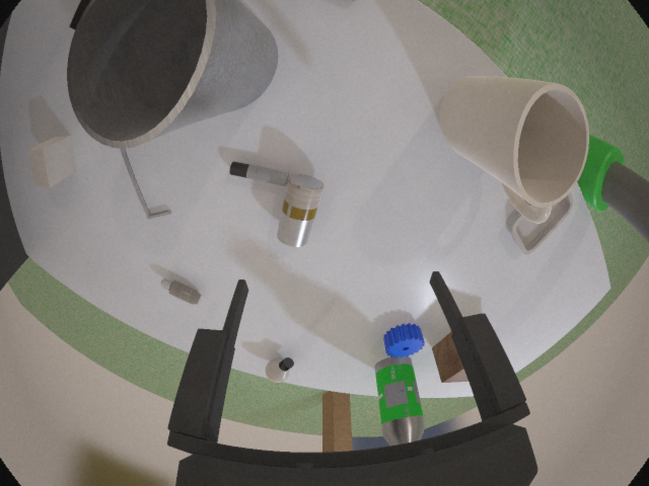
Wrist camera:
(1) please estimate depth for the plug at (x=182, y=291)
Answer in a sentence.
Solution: The plug at (x=182, y=291) is at a depth of 0.237 m.
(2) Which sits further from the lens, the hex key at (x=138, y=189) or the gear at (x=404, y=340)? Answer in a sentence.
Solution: Of the two, the gear at (x=404, y=340) and the hex key at (x=138, y=189), the farther is the gear.
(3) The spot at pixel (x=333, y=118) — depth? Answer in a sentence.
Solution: The distance between the lens and the spot at pixel (x=333, y=118) is 0.153 m.
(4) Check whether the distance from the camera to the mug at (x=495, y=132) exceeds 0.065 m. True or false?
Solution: true
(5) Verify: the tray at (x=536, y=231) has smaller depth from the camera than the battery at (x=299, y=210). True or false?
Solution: false
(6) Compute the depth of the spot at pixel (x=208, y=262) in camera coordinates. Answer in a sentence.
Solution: As far as I can tell, the spot at pixel (x=208, y=262) is 0.229 m from the camera.
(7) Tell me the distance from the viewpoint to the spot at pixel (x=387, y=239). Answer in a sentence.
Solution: The distance from the camera to the spot at pixel (x=387, y=239) is 0.212 m.
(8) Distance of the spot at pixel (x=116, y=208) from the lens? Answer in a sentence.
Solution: From the lens, the spot at pixel (x=116, y=208) is about 0.188 m away.
